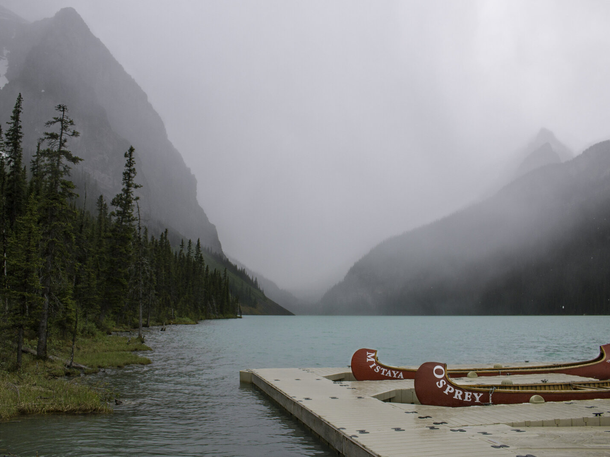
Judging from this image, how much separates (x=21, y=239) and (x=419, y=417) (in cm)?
2582

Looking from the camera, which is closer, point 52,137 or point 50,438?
point 50,438

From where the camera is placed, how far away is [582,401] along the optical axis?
1599cm

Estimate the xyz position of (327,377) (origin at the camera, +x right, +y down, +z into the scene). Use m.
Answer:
(1.22, 8.17, 23.86)

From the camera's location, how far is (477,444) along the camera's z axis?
987 centimetres

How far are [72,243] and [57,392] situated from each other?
15911 mm

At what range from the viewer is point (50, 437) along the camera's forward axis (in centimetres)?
1275

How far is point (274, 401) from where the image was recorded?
19.3 metres

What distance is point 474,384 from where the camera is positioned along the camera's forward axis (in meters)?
18.9

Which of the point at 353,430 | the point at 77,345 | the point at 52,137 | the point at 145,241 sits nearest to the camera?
the point at 353,430

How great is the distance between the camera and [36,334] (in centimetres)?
3465

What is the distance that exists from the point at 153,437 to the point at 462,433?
906 centimetres

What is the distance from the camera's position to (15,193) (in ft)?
166

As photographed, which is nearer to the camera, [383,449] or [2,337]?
[383,449]

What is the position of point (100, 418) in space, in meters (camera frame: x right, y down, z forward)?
(-7.38, 6.86, 15.68)

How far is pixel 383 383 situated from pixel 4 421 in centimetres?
1540

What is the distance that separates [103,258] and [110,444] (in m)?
58.1

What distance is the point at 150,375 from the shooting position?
89.7 feet

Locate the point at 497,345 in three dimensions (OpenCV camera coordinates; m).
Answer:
(28.39, 17.22, 63.98)

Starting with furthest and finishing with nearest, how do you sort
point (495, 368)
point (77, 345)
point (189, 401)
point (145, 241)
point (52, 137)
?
point (145, 241)
point (77, 345)
point (52, 137)
point (495, 368)
point (189, 401)

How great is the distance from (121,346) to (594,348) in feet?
190

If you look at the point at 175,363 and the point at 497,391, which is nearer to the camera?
the point at 497,391

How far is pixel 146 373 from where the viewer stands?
2834cm
